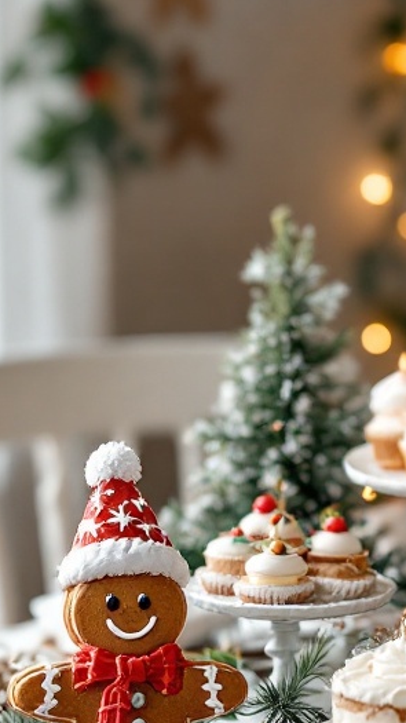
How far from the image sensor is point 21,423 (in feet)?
8.60

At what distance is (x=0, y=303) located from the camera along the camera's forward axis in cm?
344

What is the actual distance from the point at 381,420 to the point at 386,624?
0.87ft

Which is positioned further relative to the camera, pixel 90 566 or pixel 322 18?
pixel 322 18

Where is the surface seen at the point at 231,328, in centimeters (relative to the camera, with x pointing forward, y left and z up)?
(428, -7, 8)

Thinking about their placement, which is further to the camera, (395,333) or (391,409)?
(395,333)

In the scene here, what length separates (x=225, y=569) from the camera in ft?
4.77

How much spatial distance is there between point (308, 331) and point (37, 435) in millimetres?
832

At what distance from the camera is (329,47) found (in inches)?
179

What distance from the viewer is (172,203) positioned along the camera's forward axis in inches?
161

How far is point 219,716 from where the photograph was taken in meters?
1.30

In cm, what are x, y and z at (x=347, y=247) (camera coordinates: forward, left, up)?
(460, -39, 31)

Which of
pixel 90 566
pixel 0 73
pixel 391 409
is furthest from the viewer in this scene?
pixel 0 73

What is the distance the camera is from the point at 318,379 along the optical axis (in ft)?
6.24

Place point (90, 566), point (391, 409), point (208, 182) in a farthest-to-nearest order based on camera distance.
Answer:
point (208, 182)
point (391, 409)
point (90, 566)

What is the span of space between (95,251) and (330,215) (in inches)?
44.6

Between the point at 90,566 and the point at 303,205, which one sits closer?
the point at 90,566

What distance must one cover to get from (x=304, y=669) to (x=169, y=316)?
2794mm

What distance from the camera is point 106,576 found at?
1267 millimetres

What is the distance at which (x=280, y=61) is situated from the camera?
439cm

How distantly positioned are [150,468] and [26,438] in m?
1.28

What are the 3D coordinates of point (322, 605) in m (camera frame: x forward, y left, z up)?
(1.39, -0.10, -0.20)

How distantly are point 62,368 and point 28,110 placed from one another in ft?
3.24
